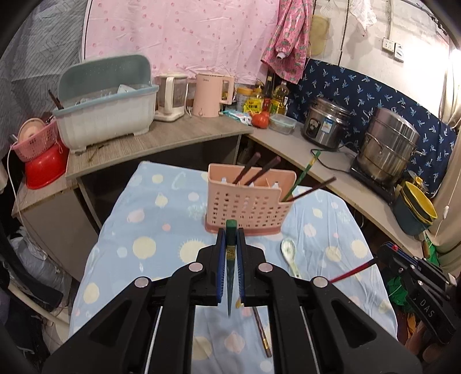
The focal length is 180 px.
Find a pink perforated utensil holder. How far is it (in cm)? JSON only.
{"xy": [256, 208], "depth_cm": 35.2}
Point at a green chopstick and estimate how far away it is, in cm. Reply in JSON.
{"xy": [288, 194], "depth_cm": 38.3}
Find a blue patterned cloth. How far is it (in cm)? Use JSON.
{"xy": [360, 94], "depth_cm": 76.3}
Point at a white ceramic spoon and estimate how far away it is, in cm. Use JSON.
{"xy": [288, 247], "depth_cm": 38.2}
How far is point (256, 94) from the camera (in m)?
0.961
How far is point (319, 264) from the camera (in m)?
0.352
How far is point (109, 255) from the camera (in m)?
0.287
